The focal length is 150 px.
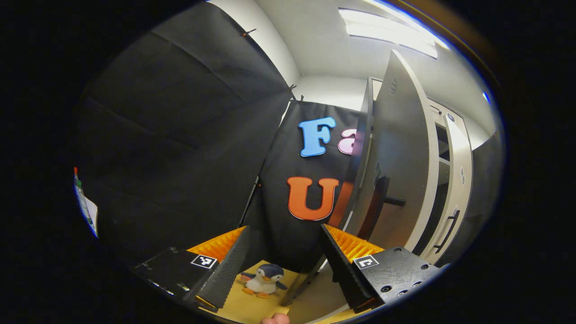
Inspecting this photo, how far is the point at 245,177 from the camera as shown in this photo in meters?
0.918

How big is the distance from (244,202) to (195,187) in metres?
0.422

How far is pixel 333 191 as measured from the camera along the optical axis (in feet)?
2.913

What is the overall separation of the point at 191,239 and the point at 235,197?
1.449 ft

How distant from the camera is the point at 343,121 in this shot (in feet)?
3.423

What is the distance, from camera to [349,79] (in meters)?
1.894

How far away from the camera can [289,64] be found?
182.5 cm

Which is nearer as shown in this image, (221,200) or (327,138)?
(221,200)

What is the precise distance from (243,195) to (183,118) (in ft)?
2.233

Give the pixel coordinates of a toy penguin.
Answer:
[265,280]

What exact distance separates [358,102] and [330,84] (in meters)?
0.618

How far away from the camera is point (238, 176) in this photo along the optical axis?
855 mm

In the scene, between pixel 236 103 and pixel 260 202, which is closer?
pixel 236 103

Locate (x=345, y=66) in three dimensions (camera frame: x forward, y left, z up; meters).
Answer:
(1.681, -0.948, 1.811)

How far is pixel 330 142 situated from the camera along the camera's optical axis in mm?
1012

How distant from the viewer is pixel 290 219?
87.6 centimetres

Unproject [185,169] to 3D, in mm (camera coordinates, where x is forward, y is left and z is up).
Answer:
(553, 477, -27)

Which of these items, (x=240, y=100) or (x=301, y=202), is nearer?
(x=240, y=100)
